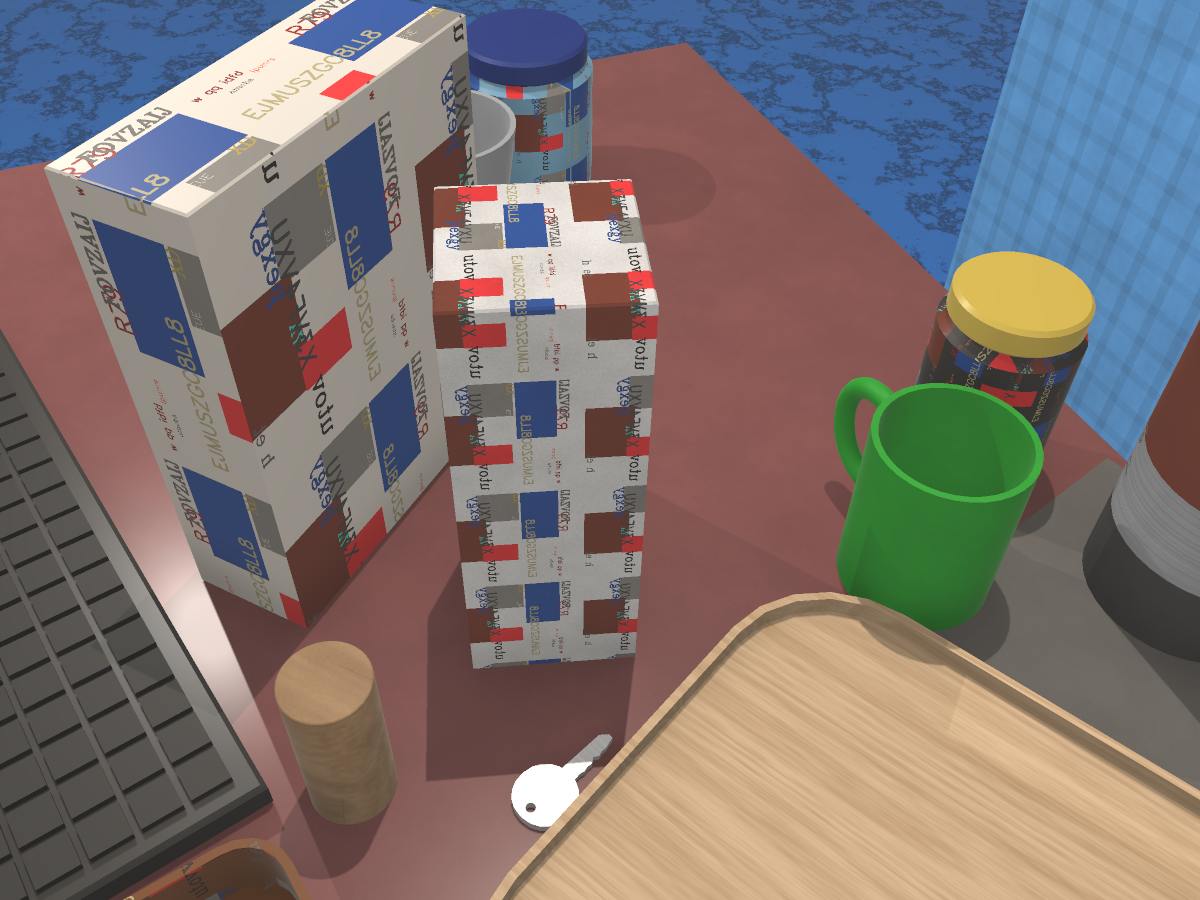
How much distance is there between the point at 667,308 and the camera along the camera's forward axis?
653 millimetres

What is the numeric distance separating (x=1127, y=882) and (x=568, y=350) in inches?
11.30

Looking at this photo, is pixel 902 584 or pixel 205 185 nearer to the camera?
pixel 205 185

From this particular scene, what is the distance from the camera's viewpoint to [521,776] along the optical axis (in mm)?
438

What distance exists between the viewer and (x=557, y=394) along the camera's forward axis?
0.368m

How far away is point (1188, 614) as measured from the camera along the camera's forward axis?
468 millimetres

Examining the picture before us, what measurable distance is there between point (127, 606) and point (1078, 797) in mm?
398

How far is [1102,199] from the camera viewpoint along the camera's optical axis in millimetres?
1009

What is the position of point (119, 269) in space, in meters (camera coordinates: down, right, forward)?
(-0.061, -0.161, 0.374)

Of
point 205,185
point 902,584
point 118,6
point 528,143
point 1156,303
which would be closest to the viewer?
point 205,185

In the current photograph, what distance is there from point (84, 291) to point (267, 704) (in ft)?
1.059

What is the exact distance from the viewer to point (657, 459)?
0.567 meters

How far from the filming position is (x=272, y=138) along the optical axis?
37.0 cm

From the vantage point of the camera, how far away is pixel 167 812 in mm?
411

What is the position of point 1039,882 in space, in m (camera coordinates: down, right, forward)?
(0.160, 0.163, 0.412)

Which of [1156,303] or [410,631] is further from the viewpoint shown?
[1156,303]

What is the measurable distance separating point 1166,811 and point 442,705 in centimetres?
29.0
